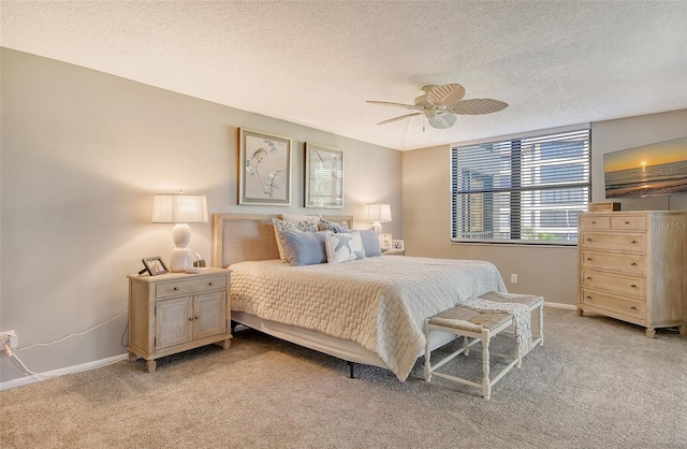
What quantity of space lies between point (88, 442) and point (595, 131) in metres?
5.41

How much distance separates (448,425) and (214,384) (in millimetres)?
1518

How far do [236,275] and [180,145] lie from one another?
128cm

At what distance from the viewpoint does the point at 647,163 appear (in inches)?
152

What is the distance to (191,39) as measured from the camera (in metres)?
2.35

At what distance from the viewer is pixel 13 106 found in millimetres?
2469

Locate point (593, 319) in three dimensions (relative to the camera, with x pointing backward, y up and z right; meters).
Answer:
(-4.03, -1.04, 2.73)

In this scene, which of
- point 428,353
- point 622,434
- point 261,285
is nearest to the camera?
point 622,434

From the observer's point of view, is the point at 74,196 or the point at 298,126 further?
the point at 298,126

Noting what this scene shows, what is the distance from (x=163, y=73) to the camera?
2891 millimetres

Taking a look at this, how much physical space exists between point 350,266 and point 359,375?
937 mm

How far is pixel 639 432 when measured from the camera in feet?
6.18

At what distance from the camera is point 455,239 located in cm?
557

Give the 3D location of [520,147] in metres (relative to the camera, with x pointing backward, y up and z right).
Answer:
(-5.00, 1.04, 2.40)

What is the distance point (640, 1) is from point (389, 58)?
4.61 ft

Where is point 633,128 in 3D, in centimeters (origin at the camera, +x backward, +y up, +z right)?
(-412, 108, 325)

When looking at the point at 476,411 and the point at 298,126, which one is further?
the point at 298,126

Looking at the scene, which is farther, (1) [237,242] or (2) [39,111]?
(1) [237,242]

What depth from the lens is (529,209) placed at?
4941 mm

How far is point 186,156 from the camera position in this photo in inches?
133

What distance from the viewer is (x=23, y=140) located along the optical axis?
8.22 ft

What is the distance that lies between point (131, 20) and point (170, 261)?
1.73 meters

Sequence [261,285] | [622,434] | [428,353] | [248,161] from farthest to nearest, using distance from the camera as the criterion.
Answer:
1. [248,161]
2. [261,285]
3. [428,353]
4. [622,434]
